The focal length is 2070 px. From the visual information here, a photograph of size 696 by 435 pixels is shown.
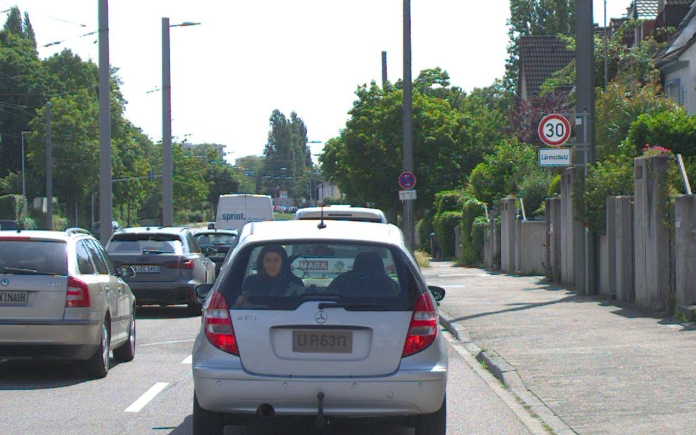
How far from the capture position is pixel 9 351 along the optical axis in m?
19.4

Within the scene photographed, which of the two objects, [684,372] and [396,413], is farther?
[684,372]

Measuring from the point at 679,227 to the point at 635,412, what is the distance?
14.9 metres

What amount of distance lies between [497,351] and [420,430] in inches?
395

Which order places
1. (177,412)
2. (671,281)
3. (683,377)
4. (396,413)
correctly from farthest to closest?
(671,281) > (683,377) > (177,412) > (396,413)

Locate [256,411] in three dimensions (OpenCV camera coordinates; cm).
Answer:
(-60, 126, 1346)

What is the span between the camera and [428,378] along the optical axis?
13.4 meters

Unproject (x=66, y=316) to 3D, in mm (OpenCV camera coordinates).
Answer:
(-2629, 920, 19340)

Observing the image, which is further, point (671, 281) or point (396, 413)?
point (671, 281)

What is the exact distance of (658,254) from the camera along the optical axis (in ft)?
110

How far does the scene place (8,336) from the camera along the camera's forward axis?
19272 millimetres

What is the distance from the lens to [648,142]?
39.6m

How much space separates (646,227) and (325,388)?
2305 cm

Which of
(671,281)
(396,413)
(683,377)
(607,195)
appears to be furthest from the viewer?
(607,195)

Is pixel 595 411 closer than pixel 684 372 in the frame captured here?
Yes

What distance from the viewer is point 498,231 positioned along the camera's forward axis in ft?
226

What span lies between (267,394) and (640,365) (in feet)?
27.6

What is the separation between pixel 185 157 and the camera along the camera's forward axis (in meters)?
75.1

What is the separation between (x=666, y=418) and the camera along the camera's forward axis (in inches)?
638

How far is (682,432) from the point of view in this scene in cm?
1519

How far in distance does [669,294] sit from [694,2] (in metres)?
33.1

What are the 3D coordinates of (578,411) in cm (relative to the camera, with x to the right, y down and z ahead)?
(192, 160, 1718)

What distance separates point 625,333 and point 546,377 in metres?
6.87
